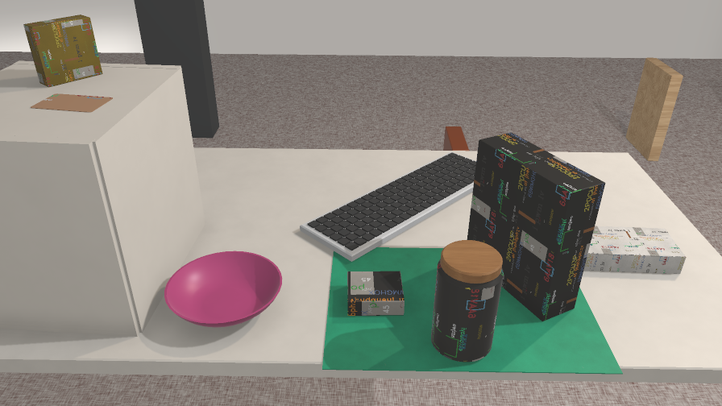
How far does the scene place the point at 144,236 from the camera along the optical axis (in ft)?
2.584

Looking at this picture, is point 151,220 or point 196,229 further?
point 196,229

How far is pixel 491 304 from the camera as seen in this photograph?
70.1 cm

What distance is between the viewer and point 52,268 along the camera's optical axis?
73.7 cm

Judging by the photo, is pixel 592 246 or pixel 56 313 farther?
pixel 592 246

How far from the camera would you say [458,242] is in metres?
0.730

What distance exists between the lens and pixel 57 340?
780mm

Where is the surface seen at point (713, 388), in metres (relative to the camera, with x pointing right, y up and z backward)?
(1.159, -0.611, -1.894)

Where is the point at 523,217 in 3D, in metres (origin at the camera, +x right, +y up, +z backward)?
(0.225, -0.021, -0.800)

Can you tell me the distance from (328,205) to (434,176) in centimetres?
22.8

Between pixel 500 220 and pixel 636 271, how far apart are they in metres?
0.259

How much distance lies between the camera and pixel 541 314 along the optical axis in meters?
0.812

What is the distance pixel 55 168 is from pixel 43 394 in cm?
151.9

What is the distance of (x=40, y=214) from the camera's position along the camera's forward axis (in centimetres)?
69.6

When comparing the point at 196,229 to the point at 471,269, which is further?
the point at 196,229

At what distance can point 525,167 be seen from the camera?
0.772 meters

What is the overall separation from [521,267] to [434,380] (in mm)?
1198
